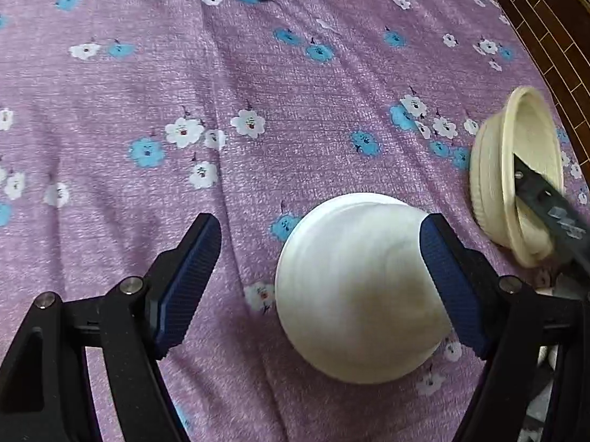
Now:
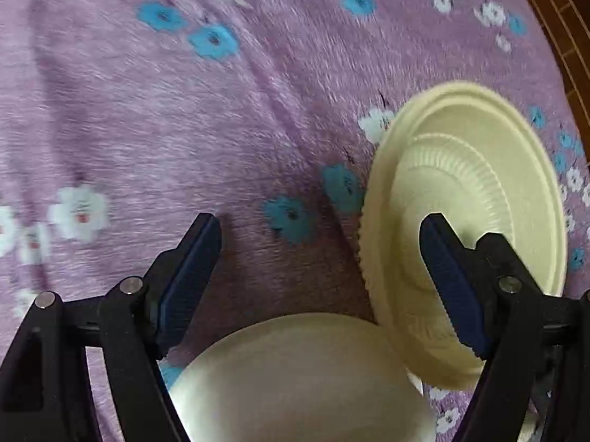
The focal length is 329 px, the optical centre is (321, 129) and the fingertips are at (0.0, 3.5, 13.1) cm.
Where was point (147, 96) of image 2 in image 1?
[286, 75]
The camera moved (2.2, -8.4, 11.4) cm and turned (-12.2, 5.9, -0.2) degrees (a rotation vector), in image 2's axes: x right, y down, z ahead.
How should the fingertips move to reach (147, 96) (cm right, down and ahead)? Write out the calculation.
Match in image 1: (286, 75)
Lens distortion: too large to triangulate
Depth by eye ≈ 12.8 cm
Right of the camera ≈ -7.6 cm
Down from the camera ≈ -1.4 cm
From the fingertips = (right, down, depth) − fingertips = (-7.6, -1.4, 12.8) − (0.0, 3.5, 13.1) = (-7.6, -4.9, -0.3) cm
If I closed now, would that point be between the fingertips? no
